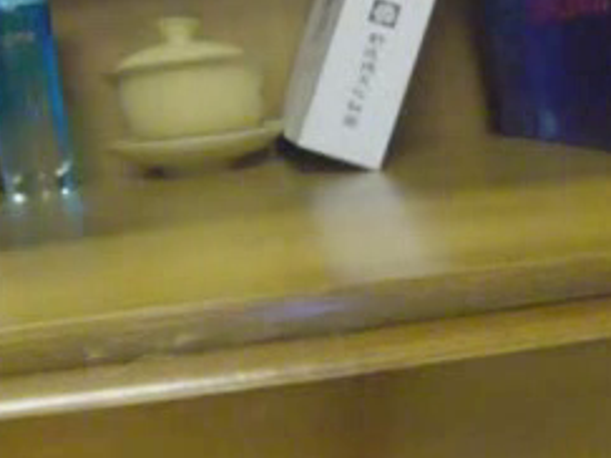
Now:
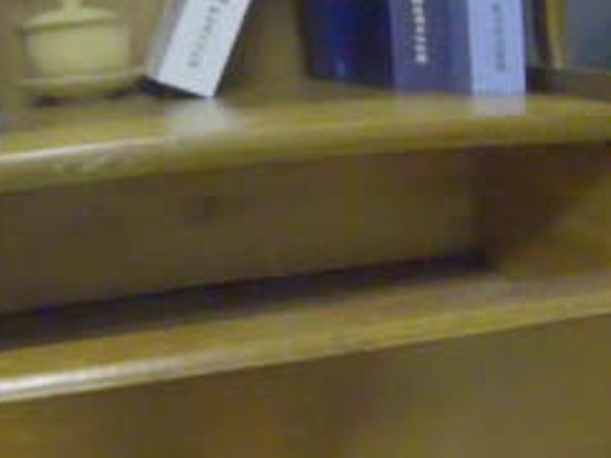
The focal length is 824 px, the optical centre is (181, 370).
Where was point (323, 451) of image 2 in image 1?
moved
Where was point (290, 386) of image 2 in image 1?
moved
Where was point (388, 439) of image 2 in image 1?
moved
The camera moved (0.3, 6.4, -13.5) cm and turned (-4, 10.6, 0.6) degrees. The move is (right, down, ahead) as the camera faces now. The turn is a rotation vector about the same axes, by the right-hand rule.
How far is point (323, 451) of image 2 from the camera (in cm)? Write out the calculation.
Same point in image 1: it moved, so can't triangulate
Depth ≈ 13.4 cm
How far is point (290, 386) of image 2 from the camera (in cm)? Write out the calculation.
Same point in image 1: it moved, so can't triangulate
Depth ≈ 12.8 cm
